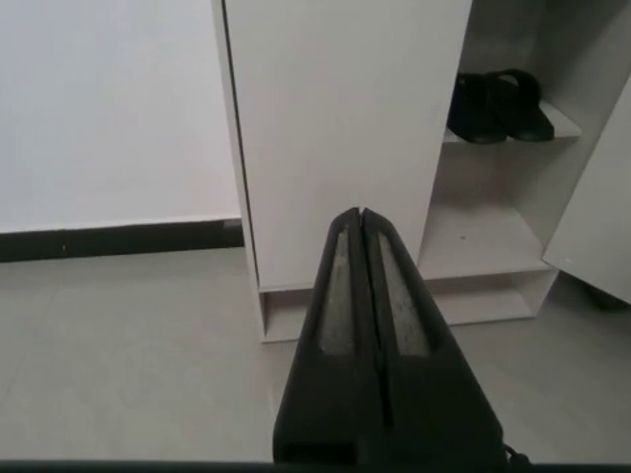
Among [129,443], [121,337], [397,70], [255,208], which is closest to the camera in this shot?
[397,70]

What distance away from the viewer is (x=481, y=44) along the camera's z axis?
0.751 m

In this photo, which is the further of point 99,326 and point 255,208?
point 99,326

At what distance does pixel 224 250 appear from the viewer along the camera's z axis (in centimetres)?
94.9

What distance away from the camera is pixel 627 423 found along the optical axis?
683 mm

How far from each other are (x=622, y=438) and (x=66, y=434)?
0.880m

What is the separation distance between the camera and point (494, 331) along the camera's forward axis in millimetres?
811

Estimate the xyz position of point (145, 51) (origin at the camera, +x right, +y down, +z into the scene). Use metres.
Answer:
(-0.275, -0.299, 0.701)

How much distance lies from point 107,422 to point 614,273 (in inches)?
32.65

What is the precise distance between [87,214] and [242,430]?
1.763 feet

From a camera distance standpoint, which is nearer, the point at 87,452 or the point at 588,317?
the point at 87,452

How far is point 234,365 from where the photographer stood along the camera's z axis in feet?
2.465

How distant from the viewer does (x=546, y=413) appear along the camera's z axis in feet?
2.270

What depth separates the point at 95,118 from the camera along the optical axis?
2.499ft

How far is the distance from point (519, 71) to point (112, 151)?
0.721m

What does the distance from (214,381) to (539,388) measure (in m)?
0.560

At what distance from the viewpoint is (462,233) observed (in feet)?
2.586

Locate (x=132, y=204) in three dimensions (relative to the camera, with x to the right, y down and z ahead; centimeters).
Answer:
(-37.2, -6.5, 88.0)

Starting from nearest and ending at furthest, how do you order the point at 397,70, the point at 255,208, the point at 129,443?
the point at 397,70
the point at 255,208
the point at 129,443

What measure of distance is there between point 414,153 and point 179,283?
0.568m

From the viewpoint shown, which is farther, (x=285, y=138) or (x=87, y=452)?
(x=87, y=452)

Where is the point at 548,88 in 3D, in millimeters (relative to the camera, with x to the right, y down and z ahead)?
(395, -250, 715)

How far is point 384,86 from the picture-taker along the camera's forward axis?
477 mm
